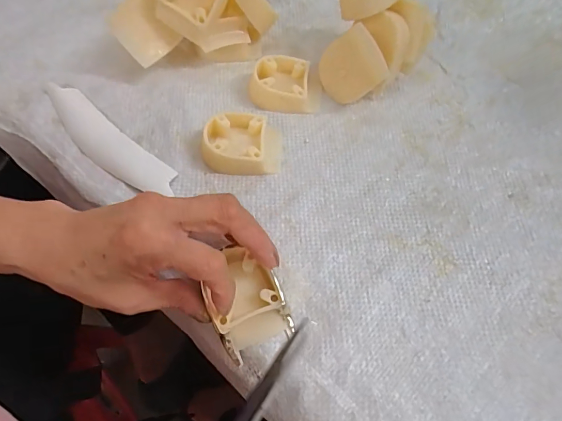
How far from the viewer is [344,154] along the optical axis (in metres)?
0.31

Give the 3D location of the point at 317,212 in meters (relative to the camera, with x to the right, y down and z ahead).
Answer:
(0.027, 0.001, 0.288)

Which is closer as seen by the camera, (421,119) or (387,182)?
(387,182)

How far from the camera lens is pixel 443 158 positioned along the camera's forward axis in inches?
12.31

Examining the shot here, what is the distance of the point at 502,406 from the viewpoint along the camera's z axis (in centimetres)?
22.8

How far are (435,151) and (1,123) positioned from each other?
1.205ft

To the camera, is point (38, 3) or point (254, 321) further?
point (38, 3)

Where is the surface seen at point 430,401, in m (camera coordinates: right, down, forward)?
(0.089, 0.114, 0.229)

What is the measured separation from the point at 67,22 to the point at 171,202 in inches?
11.07

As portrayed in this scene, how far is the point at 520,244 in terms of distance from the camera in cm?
27.9

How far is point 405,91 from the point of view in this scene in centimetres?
34.5

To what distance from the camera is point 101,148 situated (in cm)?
30.5

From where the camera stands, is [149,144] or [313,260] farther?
[149,144]

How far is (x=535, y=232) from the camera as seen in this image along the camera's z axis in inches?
11.20

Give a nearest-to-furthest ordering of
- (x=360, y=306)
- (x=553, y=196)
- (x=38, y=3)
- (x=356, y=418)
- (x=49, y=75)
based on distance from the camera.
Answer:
(x=356, y=418), (x=360, y=306), (x=553, y=196), (x=49, y=75), (x=38, y=3)

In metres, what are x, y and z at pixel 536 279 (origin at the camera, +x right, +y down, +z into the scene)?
(0.177, 0.048, 0.265)

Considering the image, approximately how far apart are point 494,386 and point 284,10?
368mm

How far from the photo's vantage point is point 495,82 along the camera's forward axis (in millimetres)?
352

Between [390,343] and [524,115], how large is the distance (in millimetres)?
242

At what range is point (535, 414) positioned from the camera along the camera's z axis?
0.740 feet

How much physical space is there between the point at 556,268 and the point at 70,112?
39.2 cm

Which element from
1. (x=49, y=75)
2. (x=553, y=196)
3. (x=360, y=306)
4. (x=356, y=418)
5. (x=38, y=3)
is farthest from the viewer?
(x=38, y=3)

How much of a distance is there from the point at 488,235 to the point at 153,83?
0.30 metres
